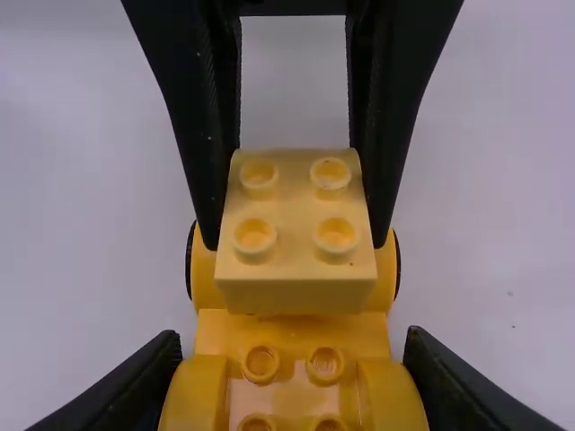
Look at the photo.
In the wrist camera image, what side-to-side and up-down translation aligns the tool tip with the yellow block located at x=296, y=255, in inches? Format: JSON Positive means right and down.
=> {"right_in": 0.0, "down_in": -1.4}
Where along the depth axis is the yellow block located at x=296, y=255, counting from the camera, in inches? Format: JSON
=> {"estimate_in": 2.8}
